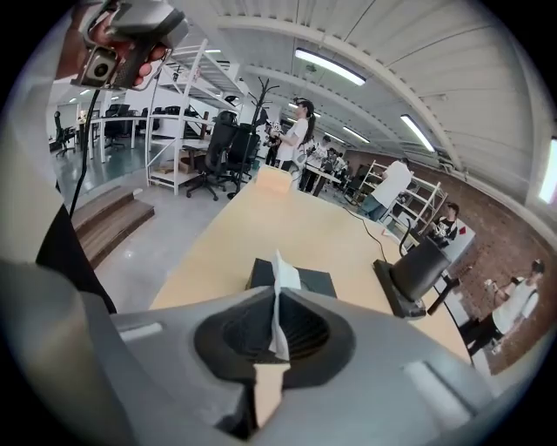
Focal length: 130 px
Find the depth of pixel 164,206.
1271 mm.
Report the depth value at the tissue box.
159 mm.
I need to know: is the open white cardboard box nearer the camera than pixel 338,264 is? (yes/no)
Not in frame.
